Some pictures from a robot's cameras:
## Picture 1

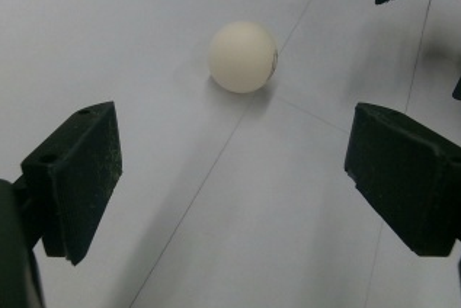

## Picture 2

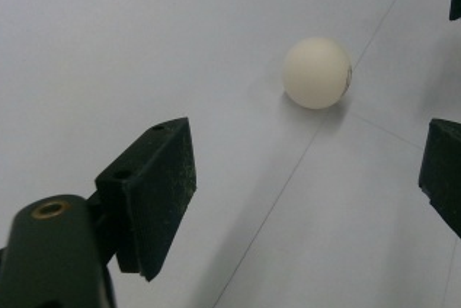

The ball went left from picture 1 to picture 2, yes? no
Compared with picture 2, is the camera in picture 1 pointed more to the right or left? right
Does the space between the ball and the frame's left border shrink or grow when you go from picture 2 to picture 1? shrink
